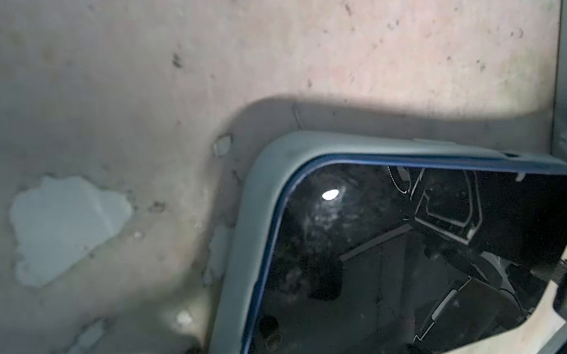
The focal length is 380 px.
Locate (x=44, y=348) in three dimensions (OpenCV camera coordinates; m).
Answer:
(-0.045, 0.030, 0.077)

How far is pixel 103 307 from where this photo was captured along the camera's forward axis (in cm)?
8.0

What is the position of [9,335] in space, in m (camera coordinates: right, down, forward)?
(-0.049, 0.026, 0.072)

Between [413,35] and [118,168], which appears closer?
[118,168]

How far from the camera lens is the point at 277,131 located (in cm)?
8.5

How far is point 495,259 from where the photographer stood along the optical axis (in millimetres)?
127

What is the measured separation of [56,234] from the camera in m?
0.069

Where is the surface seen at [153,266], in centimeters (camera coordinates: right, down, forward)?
(-2.7, 1.7, 8.2)

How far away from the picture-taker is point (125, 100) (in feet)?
0.216

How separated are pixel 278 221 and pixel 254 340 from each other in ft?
0.091

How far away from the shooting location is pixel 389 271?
10.2cm

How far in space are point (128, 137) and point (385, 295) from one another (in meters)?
0.076

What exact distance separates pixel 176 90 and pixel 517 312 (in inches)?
6.08

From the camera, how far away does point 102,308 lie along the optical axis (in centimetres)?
8.0

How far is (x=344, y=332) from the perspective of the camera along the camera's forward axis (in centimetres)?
10.3

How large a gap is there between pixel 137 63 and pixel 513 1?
0.115 meters

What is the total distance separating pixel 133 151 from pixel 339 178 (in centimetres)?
4.1

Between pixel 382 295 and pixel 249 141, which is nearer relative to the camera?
pixel 249 141

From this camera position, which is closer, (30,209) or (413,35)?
(30,209)

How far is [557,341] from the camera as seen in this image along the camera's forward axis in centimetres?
31.2

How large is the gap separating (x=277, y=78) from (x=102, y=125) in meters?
0.035
